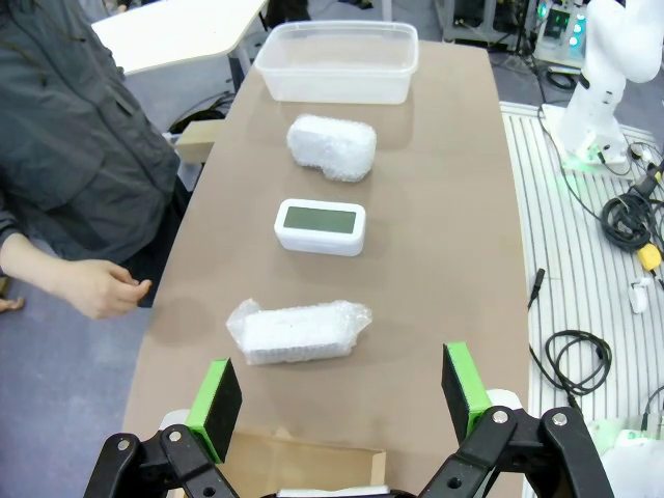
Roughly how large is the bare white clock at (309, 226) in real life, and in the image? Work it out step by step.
True size ≈ 13.7 cm
Opposite edges: (275, 223), (364, 231)
Apparent size = √((364 − 275)² + (231 − 223)²) = 89 px
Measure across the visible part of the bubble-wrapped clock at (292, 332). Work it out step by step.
True size ≈ 16.5 cm
Opposite edges: (229, 332), (360, 332)
Apparent size = 360 − 229 = 131 px
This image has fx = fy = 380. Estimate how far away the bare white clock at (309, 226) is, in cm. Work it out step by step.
Depth = focal length × true size / apparent size = 380 × 13.7 / 89 = 58.5 cm
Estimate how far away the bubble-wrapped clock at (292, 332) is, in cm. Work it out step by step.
Depth = focal length × true size / apparent size = 380 × 16.5 / 131 = 47.9 cm
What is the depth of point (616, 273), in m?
0.668
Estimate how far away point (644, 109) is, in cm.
184.9
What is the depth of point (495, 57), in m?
2.170
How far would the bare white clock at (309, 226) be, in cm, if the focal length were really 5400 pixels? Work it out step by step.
Depth = focal length × true size / apparent size = 5400 × 13.7 / 89 = 831.2 cm
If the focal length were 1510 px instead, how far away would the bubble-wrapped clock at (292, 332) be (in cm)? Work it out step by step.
Depth = focal length × true size / apparent size = 1510 × 16.5 / 131 = 190.2 cm
